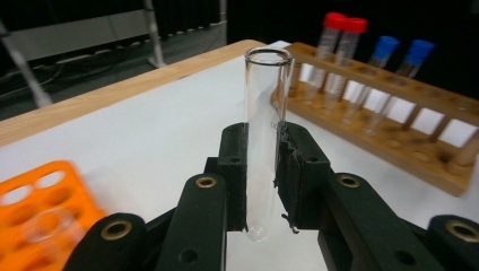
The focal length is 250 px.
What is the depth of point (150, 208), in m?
0.230
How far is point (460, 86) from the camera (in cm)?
73.3
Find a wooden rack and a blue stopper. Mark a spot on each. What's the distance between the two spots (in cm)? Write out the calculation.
Wooden rack: pixel (440, 162), depth ≈ 26.6 cm
Blue stopper: pixel (386, 44), depth ≈ 24.5 cm
Gap in the image plane ≈ 14.0 cm
Depth gap = 26.6 - 24.5 = 2.1 cm
Straight-line distance = √(gap in the image plane² + depth gap²) = √(14.0² + 2.1²) = 14.2 cm
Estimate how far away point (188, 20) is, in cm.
227.8
